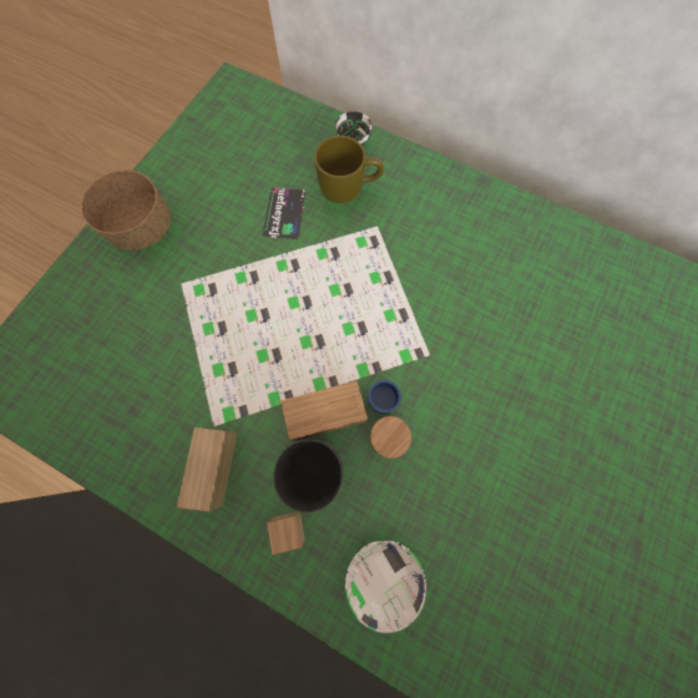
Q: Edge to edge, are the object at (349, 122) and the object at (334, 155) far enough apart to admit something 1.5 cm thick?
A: yes
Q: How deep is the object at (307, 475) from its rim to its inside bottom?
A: 9.0 cm
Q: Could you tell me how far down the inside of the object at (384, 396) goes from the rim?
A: 2.3 cm
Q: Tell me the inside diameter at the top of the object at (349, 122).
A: 5.4 cm
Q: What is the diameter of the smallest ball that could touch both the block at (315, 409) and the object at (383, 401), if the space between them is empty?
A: 1.0 cm
